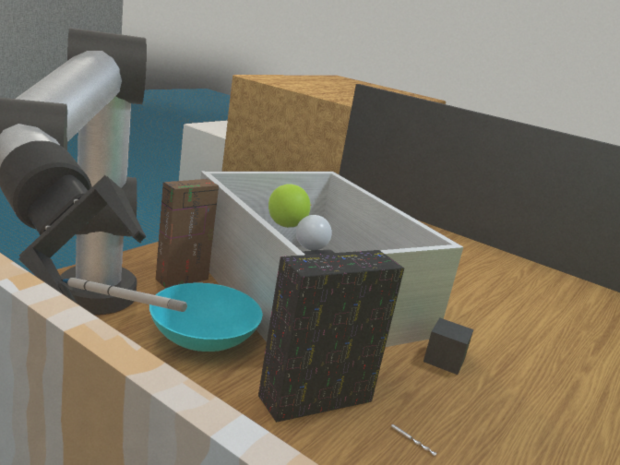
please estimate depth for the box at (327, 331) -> About 72.9 cm
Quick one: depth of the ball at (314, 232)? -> About 107.8 cm
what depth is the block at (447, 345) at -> About 91.9 cm
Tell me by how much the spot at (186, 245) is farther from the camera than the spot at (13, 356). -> About 69.7 cm
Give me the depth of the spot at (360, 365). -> About 78.2 cm
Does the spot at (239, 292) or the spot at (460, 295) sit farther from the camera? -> The spot at (460, 295)
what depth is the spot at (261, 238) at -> About 91.7 cm
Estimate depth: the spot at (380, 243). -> About 113.0 cm
